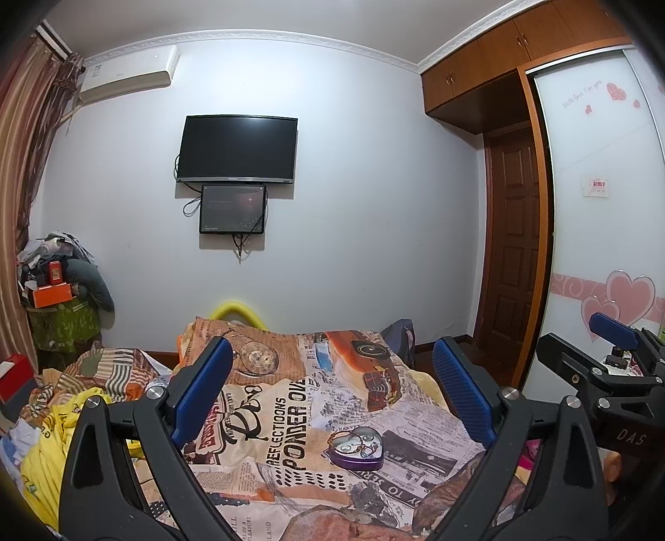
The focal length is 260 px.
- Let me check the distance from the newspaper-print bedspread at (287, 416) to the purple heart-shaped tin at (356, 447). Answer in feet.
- ~0.6 ft
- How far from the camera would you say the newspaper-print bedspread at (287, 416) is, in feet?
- ~1.6 ft
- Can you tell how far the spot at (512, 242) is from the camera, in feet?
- ~5.6 ft
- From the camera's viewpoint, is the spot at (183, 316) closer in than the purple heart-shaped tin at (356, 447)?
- no
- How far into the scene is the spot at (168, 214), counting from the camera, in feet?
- ~4.3 ft
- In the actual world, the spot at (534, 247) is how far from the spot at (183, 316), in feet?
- ~8.3 ft
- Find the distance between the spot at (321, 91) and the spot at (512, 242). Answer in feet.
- ~6.2 ft
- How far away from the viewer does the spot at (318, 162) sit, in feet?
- ~5.1 ft
